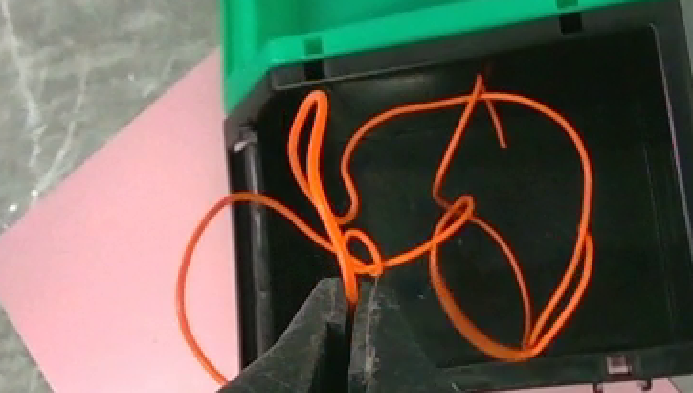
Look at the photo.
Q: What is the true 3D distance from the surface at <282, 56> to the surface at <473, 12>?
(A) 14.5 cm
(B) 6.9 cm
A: B
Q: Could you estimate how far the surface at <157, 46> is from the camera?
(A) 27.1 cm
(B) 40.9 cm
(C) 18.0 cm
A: B
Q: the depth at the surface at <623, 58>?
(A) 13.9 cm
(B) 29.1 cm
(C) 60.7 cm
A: B
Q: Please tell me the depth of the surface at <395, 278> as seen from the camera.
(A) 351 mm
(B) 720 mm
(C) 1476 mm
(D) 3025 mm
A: A
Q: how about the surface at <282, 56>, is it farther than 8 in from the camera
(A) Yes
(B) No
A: A
